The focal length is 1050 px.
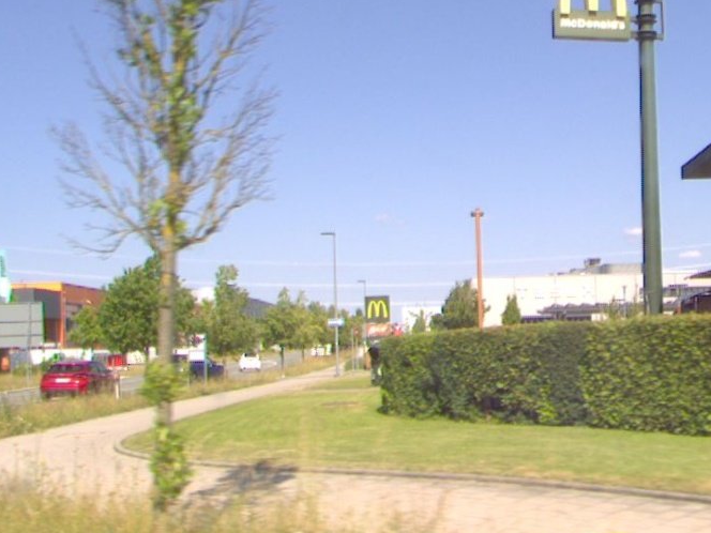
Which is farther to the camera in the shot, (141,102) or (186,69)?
(186,69)

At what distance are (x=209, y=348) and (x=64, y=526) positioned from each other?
4398 centimetres

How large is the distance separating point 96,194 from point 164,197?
393mm

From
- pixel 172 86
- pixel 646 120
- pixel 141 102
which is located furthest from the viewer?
pixel 646 120

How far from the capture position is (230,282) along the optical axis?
50045mm

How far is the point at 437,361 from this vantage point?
60.6 feet

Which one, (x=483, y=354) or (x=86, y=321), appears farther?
(x=86, y=321)

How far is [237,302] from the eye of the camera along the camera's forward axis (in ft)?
164

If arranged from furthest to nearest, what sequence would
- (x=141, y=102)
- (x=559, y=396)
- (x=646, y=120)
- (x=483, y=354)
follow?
(x=646, y=120), (x=483, y=354), (x=559, y=396), (x=141, y=102)

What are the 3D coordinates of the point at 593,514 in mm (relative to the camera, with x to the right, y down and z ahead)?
(1924, 1928, 8252)

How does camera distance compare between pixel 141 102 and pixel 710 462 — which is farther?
pixel 710 462

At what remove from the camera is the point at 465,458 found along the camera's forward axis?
1179cm

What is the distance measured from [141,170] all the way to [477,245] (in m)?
29.8

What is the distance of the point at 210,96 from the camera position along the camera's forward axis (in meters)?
7.22

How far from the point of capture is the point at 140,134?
655 centimetres

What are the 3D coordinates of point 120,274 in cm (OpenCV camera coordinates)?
(-795, 33, 3861)

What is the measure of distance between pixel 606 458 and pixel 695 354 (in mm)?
3249

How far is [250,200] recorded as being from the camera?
6.86 m

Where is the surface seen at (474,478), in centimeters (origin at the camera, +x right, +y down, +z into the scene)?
(119, 203, 1031)

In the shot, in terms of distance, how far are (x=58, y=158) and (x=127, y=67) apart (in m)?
0.74

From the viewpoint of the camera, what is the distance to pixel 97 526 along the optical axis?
320 inches

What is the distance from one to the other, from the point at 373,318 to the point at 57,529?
57120 mm

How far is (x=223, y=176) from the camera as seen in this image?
6.98 metres
